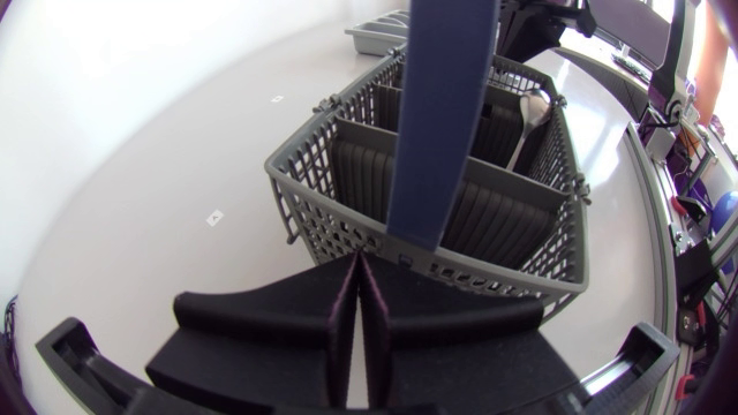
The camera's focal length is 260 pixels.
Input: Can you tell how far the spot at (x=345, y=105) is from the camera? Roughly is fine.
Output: It's about 6 inches away.
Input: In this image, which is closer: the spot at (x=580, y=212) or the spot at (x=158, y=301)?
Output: Going with the spot at (x=580, y=212).
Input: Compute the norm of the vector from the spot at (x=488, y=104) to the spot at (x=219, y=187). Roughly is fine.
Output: Roughly 11 inches.
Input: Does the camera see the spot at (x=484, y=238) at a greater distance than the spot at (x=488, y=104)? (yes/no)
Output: no
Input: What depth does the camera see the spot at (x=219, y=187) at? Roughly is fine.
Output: It's roughly 11 inches from the lens.
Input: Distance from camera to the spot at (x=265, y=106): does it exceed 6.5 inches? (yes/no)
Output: yes
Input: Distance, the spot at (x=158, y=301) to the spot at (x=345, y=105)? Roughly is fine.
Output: The distance is about 10 inches.
